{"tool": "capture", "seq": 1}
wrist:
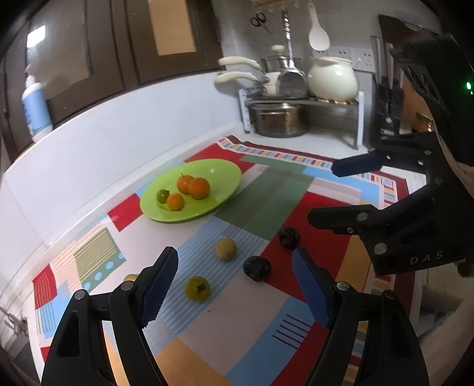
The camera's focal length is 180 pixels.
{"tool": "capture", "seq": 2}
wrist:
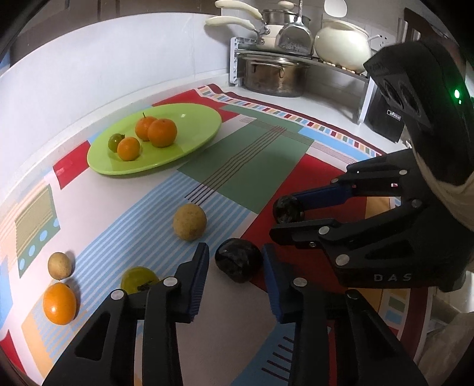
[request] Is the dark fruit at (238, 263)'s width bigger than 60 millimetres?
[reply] no
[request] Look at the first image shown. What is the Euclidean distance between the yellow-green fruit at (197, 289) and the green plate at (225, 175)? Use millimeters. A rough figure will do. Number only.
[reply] 249
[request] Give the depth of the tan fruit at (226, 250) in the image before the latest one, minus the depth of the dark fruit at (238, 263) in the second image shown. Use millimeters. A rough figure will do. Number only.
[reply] 106
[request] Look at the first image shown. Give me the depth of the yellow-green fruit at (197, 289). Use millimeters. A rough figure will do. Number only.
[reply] 172
